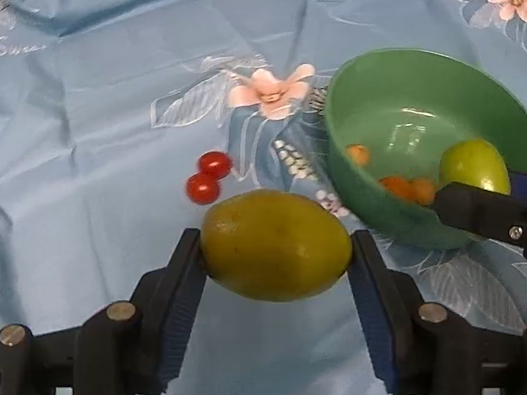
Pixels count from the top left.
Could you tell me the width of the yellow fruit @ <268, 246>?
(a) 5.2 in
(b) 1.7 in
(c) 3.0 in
b
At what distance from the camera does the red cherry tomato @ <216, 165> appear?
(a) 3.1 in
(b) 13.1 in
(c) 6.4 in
b
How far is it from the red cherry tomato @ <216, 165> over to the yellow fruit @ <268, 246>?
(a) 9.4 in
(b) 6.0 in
a
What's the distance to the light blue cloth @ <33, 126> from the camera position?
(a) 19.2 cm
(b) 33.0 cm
b
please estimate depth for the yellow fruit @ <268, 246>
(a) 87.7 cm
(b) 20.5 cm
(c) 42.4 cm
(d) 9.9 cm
d
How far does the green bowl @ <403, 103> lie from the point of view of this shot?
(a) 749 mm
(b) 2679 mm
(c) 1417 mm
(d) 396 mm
d
